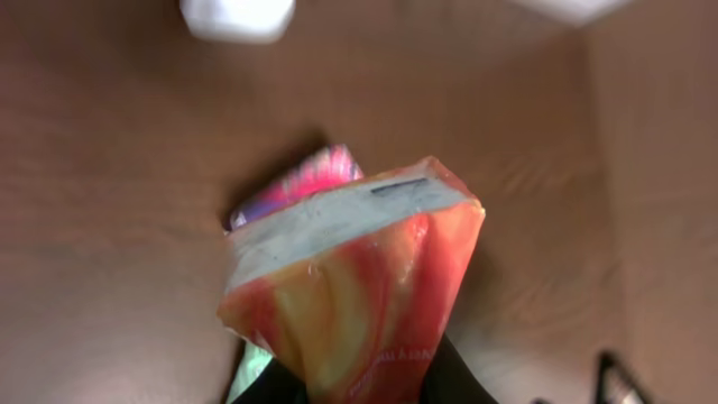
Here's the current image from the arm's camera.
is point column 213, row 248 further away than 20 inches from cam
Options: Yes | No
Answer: No
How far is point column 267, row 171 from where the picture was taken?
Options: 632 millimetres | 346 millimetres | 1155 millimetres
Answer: 346 millimetres
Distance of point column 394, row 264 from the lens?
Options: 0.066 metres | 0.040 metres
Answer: 0.066 metres
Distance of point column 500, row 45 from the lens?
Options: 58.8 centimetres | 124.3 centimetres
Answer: 58.8 centimetres
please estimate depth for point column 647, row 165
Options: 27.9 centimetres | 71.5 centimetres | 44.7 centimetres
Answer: 71.5 centimetres
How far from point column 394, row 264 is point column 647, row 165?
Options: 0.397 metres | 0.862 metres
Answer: 0.862 metres
